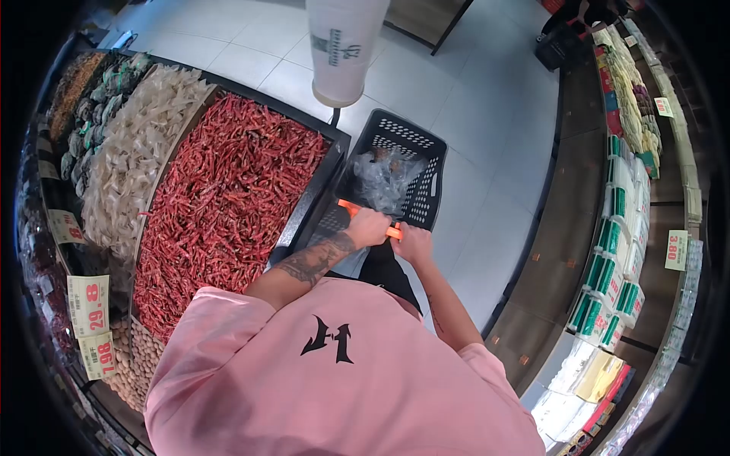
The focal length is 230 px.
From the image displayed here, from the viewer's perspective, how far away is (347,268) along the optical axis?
1.447 m

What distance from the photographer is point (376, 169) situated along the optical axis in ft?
3.772

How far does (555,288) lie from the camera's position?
1.188 m

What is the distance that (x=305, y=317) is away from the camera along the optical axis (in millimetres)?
261

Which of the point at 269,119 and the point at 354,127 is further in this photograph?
the point at 354,127

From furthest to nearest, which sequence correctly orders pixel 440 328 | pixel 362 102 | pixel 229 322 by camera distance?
pixel 362 102 → pixel 440 328 → pixel 229 322

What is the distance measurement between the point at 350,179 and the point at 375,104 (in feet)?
2.142

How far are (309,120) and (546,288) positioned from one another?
1.774 metres

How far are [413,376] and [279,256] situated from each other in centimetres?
40.4

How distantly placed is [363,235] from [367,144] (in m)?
0.836

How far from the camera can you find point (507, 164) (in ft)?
5.429

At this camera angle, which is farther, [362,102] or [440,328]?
[362,102]

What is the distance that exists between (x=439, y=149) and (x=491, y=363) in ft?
2.975

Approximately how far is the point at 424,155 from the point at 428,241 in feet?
2.302

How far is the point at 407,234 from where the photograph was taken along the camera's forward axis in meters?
0.565

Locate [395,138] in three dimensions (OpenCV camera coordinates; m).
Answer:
(0.129, -0.451, 1.166)

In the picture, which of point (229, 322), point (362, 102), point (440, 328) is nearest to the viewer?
point (229, 322)

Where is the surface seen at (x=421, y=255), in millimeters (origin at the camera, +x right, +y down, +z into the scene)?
(122, 75, 554)

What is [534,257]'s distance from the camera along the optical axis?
1.500m

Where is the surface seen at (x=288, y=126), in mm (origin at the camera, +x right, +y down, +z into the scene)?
(-205, -241, 516)

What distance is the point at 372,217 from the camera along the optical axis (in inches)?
21.78

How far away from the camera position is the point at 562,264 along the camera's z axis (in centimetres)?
120.5
